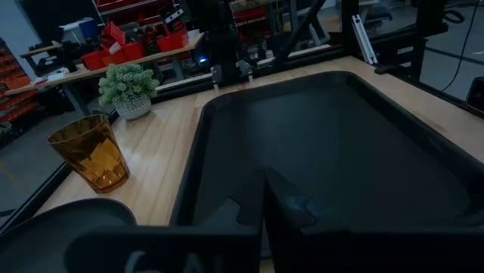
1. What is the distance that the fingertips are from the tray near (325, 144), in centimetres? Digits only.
30
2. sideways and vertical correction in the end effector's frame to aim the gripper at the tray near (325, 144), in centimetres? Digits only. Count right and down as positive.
[12, 8]
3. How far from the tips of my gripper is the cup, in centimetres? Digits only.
36
